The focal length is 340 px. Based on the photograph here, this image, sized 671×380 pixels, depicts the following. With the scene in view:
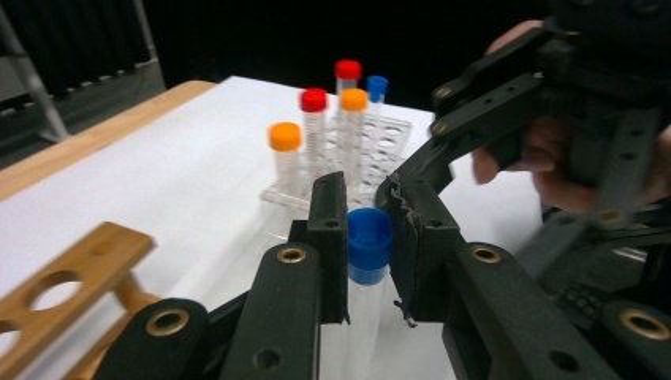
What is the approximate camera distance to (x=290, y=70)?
1159mm

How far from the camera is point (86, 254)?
179 mm

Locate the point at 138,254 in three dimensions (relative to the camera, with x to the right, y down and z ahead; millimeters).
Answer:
(-107, 34, 185)

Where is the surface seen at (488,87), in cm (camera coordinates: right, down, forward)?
(7.3, -4.9, 16.3)

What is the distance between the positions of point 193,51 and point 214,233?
1244 mm

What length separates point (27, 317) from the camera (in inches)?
5.94

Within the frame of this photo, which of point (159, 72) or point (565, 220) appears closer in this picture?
point (565, 220)

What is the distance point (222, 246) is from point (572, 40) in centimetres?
27.7

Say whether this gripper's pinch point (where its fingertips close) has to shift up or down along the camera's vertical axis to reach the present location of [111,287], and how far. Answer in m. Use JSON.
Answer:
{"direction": "down", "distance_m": 0.042}

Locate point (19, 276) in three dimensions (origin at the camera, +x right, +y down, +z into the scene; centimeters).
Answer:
(-24.9, 6.8, 26.9)

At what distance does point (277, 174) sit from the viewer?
240mm

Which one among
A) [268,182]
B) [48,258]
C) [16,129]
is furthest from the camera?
[16,129]

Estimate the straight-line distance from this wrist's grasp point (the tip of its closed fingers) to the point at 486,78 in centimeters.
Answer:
9.8

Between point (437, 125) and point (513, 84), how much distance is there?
0.037 meters

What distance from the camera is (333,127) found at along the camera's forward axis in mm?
334

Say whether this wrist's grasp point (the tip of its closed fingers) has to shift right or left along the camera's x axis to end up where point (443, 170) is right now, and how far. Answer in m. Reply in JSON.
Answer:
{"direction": "right", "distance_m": 0.039}

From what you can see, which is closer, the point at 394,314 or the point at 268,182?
the point at 394,314

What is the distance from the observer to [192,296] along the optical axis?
0.852 feet

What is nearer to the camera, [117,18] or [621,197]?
[621,197]

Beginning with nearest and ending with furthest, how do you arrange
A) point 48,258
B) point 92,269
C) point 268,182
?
point 92,269
point 48,258
point 268,182

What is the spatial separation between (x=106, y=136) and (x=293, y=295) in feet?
1.741

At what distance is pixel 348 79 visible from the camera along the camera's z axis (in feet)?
1.006

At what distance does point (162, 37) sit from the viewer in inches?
51.21

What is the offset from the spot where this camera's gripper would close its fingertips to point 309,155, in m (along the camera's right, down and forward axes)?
(-0.031, -0.036, 0.166)

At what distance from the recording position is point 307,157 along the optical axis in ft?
0.923

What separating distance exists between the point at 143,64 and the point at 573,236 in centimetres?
279.6

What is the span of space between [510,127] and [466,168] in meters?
0.263
